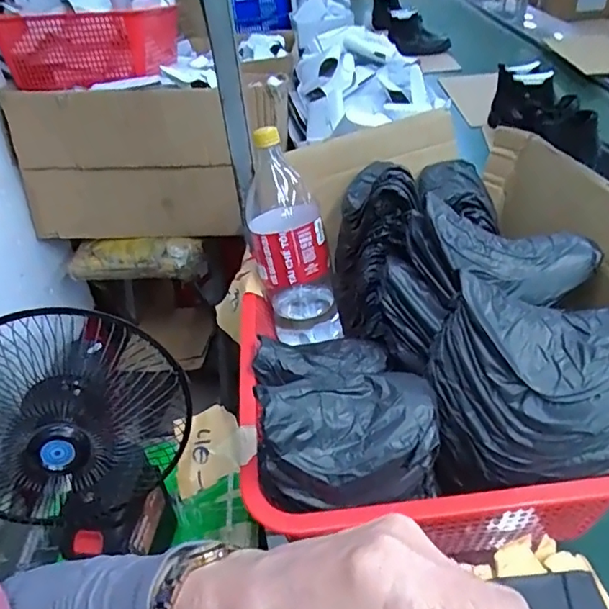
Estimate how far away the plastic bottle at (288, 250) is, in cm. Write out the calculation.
Edges: (262, 127), (311, 344)
True size ≈ 29.2 cm
Apparent size = √((311 − 262)² + (344 − 127)²) = 222 px
Focal length ≈ 530 px
Depth = focal length × true size / apparent size = 530 × 29.2 / 222 = 69.7 cm
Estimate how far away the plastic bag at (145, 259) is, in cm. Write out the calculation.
Edges: (68, 263), (207, 262)
True size ≈ 32.1 cm
Apparent size = √((207 − 68)² + (263 − 262)²) = 139 px
Depth = focal length × true size / apparent size = 530 × 32.1 / 139 = 122.4 cm
